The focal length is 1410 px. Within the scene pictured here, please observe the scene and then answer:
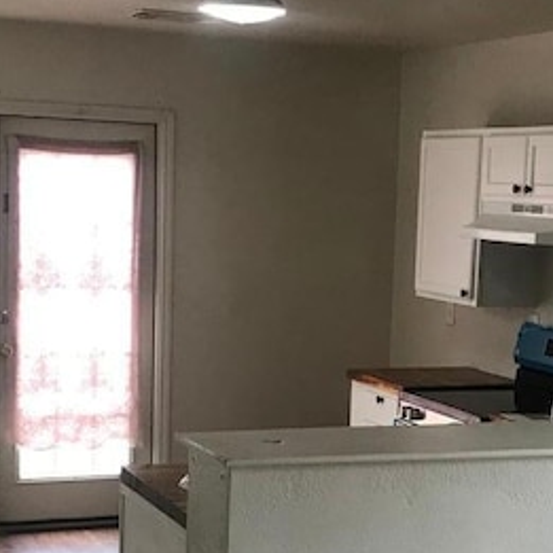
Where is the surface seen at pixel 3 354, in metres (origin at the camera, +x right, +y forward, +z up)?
(-1.31, 6.86, -0.38)

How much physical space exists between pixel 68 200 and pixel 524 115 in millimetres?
2229

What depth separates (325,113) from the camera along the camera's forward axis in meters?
7.33

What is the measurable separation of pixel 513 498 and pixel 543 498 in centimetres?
9

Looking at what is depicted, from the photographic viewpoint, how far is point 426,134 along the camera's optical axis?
6431mm

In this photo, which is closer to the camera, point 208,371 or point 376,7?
point 376,7

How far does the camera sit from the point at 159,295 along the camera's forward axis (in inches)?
279

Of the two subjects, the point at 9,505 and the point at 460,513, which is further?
the point at 9,505

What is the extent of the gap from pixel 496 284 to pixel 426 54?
1.64m

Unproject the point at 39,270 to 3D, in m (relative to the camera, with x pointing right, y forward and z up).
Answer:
(-1.14, 6.92, 0.02)

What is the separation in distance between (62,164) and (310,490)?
3.96 metres

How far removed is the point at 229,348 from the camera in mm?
7249

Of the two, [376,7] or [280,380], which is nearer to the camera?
[376,7]

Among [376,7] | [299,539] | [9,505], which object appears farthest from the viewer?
[9,505]

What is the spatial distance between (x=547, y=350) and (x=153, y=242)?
2187 millimetres

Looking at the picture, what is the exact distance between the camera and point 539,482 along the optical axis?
3496mm

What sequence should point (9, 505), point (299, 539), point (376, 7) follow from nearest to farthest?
point (299, 539) < point (376, 7) < point (9, 505)

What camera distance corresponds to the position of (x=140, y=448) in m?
7.13

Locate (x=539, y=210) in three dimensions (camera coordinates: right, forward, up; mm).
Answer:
(1038, 5575, 259)

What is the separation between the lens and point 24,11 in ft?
20.6

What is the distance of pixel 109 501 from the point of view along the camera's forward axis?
7166 mm

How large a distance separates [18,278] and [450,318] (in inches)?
82.7

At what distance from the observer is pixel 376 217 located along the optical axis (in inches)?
295
